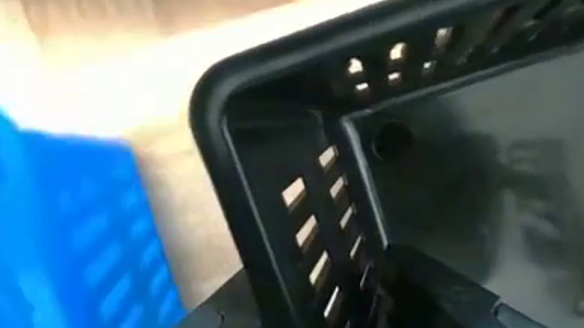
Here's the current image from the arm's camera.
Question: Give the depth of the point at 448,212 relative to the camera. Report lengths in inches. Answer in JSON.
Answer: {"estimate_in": 5.1}

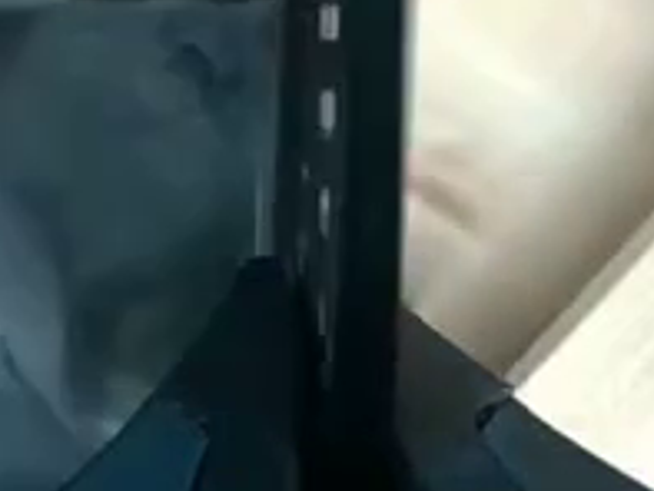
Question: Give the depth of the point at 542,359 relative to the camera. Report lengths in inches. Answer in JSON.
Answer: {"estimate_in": 11.2}

